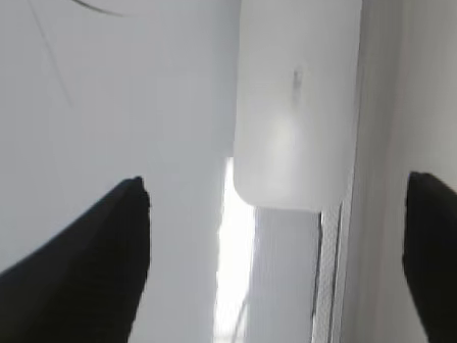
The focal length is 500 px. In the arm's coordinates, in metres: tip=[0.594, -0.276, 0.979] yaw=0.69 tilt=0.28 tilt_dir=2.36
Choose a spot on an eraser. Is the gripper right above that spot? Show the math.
Eraser: at (298, 85)
Where the gripper would land: (278, 111)
Gap right in the image ≈ 0.011 m
Gap up in the image ≈ 0.015 m
Image right, in the arm's axes = (cos(yaw), sin(yaw)) = (cos(0.69), sin(0.69)) = (0.771, 0.637)
Image up, in the arm's axes = (-sin(yaw), cos(yaw)) = (-0.637, 0.771)
Move = gap right × image right + gap up × image up = 0.011 × (0.771, 0.637) + 0.015 × (-0.637, 0.771) = (-0.001, 0.019) m
New position = tip + move = (0.594, -0.276) + (-0.001, 0.019) = (0.593, -0.257) m
Length of the move = √((-0.001)² + 0.019²) = 0.019 m
Lined up (within 0.02 m)? 0.019 < 0.02, so yes
